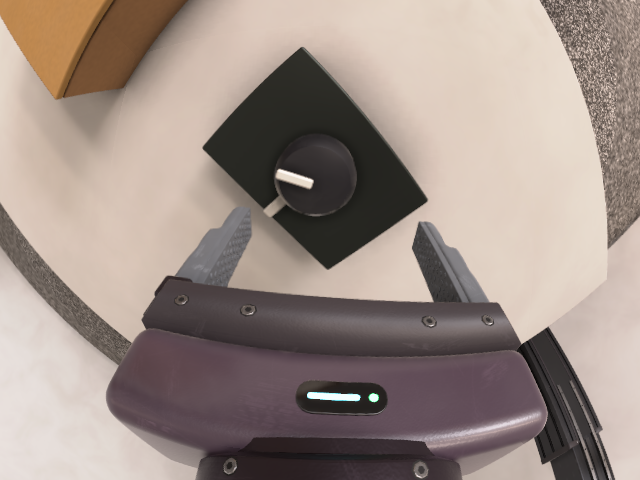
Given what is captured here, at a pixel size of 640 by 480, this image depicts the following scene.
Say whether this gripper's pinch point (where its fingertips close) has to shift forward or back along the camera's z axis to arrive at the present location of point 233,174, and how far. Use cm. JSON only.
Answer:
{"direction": "forward", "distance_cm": 2.2}

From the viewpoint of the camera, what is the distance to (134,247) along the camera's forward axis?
0.940 feet

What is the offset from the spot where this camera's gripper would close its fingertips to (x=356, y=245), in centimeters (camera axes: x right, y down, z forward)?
(2.0, 1.2, 4.8)

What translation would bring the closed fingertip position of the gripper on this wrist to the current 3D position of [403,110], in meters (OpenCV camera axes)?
(0.061, -0.100, 0.038)

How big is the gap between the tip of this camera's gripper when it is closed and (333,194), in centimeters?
2.0

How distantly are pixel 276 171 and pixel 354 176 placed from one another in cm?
4.8

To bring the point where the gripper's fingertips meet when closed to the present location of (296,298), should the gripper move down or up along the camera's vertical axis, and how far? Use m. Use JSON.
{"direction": "down", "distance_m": 0.024}

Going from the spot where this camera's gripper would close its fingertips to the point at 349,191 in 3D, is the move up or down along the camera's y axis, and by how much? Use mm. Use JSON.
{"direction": "up", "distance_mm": 23}

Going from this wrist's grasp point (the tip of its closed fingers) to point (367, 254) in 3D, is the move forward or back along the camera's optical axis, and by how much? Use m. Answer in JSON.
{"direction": "forward", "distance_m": 0.112}

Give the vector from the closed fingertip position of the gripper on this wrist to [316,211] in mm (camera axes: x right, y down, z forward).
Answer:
(-11, -11, 8)

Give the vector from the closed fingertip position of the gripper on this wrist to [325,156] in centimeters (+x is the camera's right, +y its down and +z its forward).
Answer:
(-0.5, -4.1, -1.1)

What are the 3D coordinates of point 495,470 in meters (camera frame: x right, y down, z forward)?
(0.869, 1.141, 0.797)

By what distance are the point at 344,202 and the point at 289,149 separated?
48 mm

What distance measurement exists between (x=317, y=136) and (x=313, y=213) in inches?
1.92

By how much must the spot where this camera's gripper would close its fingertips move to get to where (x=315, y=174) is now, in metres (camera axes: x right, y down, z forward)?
(-0.011, -0.031, -0.008)

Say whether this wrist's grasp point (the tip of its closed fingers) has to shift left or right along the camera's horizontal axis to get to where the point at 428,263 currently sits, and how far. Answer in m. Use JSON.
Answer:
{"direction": "right", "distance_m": 0.049}

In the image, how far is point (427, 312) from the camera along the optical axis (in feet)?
0.241

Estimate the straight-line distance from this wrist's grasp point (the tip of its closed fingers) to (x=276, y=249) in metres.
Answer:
0.127

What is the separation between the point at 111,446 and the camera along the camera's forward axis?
1.369 m

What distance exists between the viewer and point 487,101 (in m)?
0.188
